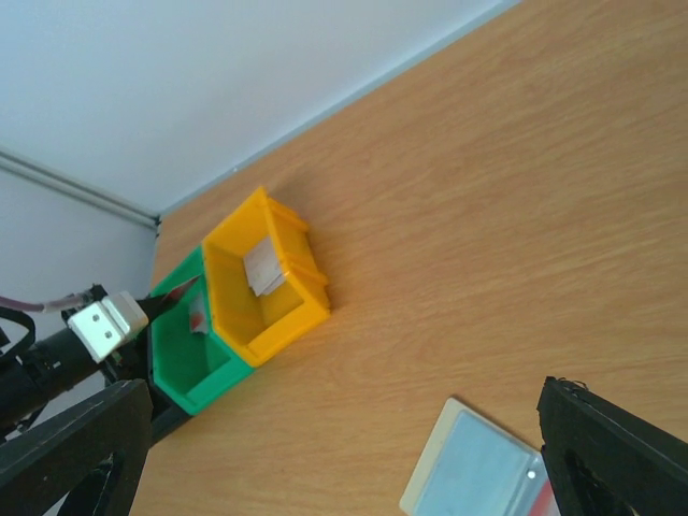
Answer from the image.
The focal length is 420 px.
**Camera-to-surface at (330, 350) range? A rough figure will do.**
approx. 462 mm

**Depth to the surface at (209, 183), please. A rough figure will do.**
approx. 785 mm

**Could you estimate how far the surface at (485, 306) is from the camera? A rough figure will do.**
approx. 370 mm

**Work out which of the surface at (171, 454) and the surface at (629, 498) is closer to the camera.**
the surface at (629, 498)

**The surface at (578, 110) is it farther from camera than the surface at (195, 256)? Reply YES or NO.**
NO

